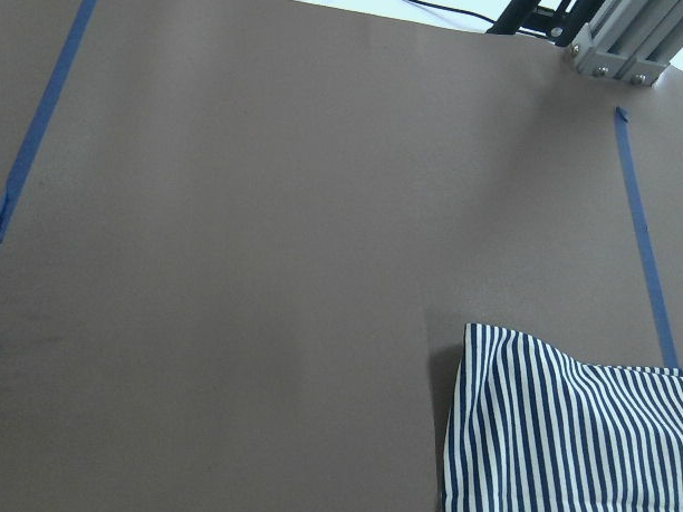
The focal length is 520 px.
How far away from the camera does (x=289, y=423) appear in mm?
266

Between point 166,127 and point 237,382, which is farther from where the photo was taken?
point 166,127

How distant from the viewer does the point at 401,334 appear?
0.30 m

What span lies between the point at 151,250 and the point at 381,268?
0.439 ft

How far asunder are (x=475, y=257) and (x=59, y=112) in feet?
0.91

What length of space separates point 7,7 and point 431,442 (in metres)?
0.40

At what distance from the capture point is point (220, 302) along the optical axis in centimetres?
28.8

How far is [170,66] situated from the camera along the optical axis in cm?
35.5

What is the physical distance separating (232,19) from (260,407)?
28.1 centimetres

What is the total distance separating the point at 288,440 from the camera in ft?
0.86

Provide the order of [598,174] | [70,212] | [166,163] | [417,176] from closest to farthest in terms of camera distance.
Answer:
[70,212] < [166,163] < [417,176] < [598,174]

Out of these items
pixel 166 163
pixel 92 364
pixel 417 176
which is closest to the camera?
pixel 92 364

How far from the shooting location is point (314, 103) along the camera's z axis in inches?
14.22

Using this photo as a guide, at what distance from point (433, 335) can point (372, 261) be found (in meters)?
0.06

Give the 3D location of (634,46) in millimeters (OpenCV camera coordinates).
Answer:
(219, -157, 389)

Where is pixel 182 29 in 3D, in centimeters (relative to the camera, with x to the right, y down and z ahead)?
(-11.4, -16.2, 37.1)

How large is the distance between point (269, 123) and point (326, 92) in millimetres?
50

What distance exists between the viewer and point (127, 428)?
252 millimetres

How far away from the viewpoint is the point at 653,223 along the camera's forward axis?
1.191 feet

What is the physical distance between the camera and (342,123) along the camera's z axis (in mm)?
358

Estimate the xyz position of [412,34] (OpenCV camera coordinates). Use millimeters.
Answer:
(55, -174, 408)

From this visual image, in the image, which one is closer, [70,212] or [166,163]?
[70,212]

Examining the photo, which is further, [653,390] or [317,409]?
[653,390]
